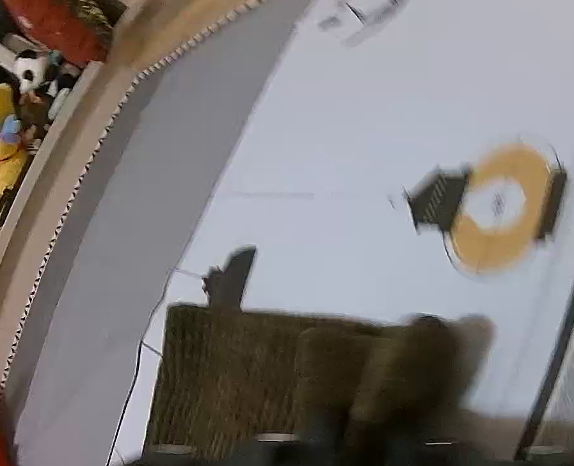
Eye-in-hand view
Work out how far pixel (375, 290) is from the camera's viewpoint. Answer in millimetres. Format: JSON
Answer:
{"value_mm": 230}
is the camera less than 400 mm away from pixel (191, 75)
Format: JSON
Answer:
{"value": false}
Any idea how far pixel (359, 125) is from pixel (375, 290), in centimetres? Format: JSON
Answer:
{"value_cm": 13}
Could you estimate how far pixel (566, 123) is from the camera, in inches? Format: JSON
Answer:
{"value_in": 7}
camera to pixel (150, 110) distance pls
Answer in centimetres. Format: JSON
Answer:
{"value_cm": 89}
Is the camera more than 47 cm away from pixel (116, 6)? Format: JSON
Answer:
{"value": true}
